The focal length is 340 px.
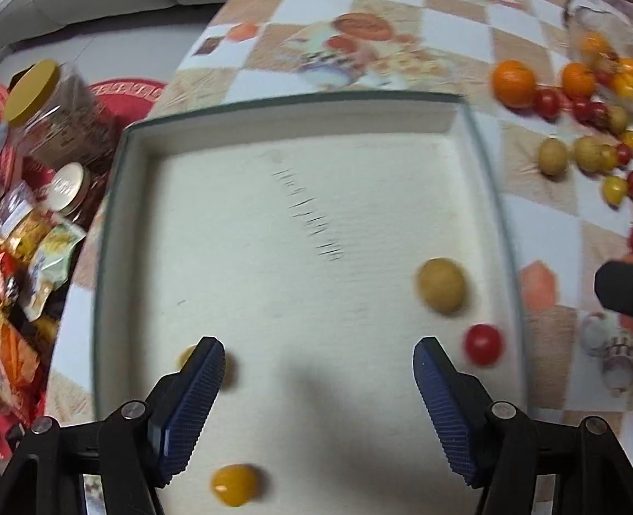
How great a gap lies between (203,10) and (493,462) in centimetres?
152.4

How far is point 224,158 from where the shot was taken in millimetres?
204

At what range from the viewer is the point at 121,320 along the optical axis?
0.17 metres

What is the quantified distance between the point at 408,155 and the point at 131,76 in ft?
4.07

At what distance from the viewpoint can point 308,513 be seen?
142 mm

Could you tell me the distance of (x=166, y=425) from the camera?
69 millimetres

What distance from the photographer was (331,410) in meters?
0.16

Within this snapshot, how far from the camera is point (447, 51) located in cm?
22.8

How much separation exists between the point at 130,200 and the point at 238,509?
19.1cm

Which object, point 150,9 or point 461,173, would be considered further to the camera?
point 150,9

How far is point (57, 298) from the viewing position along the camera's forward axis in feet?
1.00

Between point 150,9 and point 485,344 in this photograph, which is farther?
point 150,9

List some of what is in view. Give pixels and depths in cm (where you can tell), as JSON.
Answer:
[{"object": "tan round fruit", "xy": [442, 286], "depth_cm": 15.1}, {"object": "shallow white tray", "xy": [293, 119], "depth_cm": 19.2}, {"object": "red cherry tomato", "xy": [482, 345], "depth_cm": 14.9}, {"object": "yellow tomato", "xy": [236, 484], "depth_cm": 13.2}, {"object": "round table", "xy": [425, 15], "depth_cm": 24.3}, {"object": "yellow lid", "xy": [35, 92]}]

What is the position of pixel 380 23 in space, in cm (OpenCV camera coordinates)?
(5.6, -20.3, 24.1)

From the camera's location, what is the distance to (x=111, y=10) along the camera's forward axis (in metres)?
0.90

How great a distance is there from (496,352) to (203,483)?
0.17m

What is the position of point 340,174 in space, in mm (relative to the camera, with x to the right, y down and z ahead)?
(14, -49, 196)
